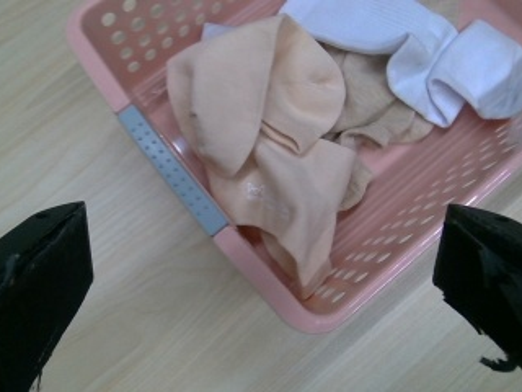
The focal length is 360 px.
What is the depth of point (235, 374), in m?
0.231
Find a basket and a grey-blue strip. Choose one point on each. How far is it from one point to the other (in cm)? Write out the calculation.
Basket: pixel (103, 28), depth ≈ 20.8 cm
Grey-blue strip: pixel (203, 208), depth ≈ 16.8 cm
Difference across the image ≈ 12.2 cm
Depth difference = 20.8 - 16.8 = 4.0 cm
Total distance = √(difference across the image² + depth difference²) = √(12.2² + 4.0²) = 12.8 cm
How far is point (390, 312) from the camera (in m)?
0.236
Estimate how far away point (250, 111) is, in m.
0.205
